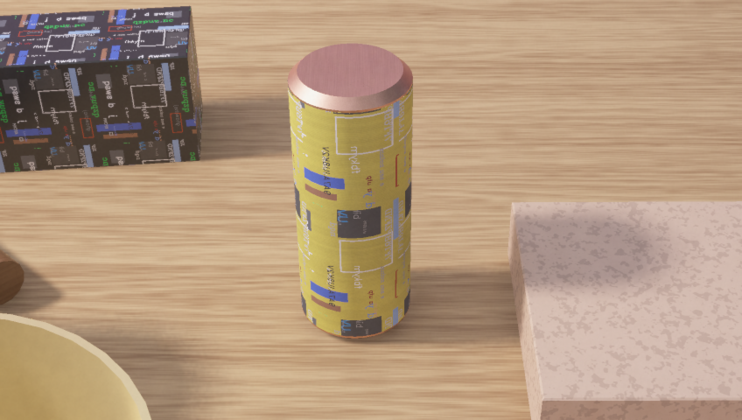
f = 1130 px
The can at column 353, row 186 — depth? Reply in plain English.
Somewhere near 0.480 metres.

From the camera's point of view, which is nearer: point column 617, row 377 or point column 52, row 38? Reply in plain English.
Point column 617, row 377 is the nearer one.

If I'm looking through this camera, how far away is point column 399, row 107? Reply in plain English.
The camera is 0.467 metres from point column 399, row 107.

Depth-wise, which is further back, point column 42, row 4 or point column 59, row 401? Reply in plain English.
Point column 42, row 4 is deeper.

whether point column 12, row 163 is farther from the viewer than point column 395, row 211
Yes

